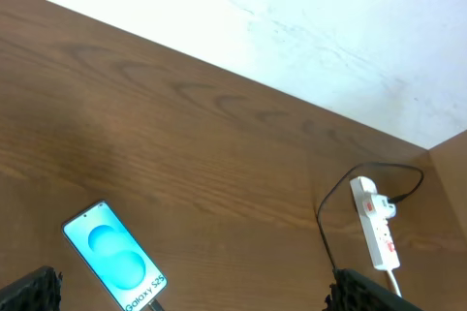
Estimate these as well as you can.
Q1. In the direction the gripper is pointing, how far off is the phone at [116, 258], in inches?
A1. 9.7

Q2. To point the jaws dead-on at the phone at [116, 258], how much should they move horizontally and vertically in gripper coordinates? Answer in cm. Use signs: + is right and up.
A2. (-10.2, -20.4)

